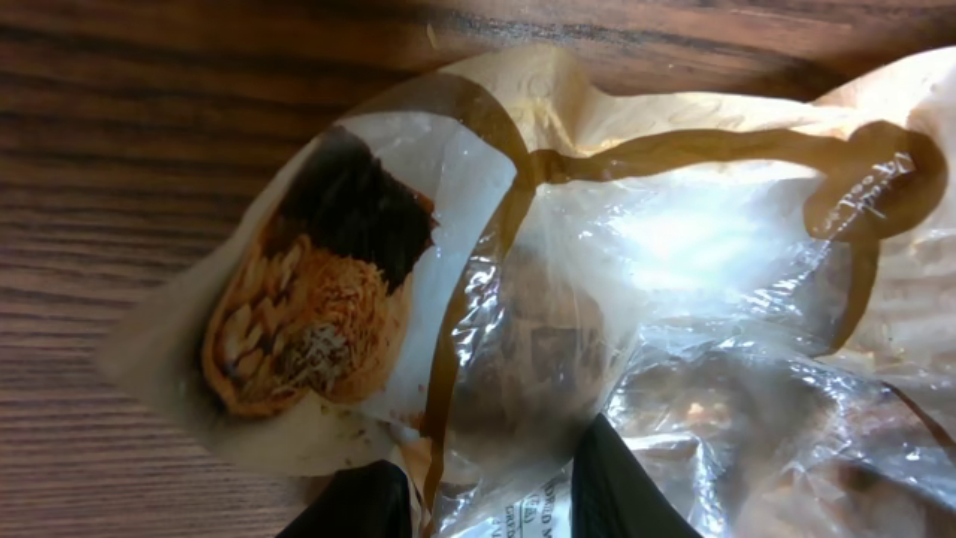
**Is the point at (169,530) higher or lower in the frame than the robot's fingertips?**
lower

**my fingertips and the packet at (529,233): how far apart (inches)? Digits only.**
1.7

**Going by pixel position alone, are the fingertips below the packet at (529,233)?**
yes

